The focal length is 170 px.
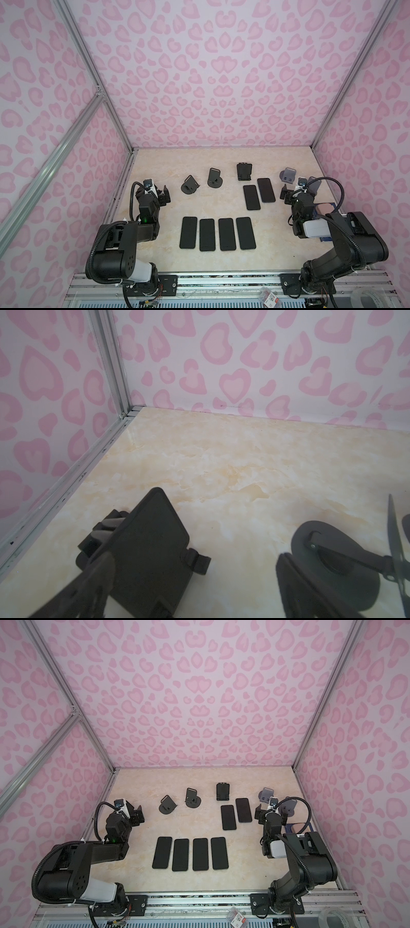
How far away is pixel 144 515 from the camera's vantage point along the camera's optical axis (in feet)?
0.406

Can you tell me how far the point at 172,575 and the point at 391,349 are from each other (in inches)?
20.68

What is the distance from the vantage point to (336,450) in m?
0.347

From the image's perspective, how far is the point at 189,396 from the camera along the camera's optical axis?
451mm

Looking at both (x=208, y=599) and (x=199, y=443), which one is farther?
(x=199, y=443)

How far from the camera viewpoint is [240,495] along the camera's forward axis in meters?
0.257

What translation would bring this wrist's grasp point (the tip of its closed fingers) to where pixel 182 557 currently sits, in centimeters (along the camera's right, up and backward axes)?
(-1.5, -3.0, -6.3)

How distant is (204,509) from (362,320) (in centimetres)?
42.6

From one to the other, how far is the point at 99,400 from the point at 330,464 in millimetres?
501

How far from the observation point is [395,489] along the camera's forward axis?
0.283 m

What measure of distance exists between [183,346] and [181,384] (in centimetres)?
7.7

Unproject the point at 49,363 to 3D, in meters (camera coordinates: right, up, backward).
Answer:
(-0.262, 0.158, -0.274)

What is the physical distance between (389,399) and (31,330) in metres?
0.688

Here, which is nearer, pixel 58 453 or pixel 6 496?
pixel 6 496

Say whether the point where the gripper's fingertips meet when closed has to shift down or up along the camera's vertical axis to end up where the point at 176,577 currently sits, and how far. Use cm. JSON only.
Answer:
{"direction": "down", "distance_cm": 4.3}

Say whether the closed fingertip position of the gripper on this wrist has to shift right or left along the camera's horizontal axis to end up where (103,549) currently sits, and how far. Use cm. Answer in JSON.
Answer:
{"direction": "left", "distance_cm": 5.5}

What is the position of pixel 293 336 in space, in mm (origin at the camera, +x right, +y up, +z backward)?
(175, 237, -352)

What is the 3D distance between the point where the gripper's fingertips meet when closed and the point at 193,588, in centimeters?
10.3

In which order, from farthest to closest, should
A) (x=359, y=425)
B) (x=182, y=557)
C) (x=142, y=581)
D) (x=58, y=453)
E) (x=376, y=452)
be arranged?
1. (x=359, y=425)
2. (x=376, y=452)
3. (x=58, y=453)
4. (x=182, y=557)
5. (x=142, y=581)

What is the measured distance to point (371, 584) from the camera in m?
0.186

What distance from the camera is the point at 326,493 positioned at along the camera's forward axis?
270mm

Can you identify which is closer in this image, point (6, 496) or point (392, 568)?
point (392, 568)

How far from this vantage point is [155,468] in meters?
0.288

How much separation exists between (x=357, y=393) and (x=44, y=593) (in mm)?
613

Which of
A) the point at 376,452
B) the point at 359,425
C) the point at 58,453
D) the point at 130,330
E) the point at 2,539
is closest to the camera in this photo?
the point at 2,539

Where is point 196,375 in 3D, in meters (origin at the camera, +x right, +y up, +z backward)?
(-0.022, 0.201, -0.416)

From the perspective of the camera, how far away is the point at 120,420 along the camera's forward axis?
44.4cm
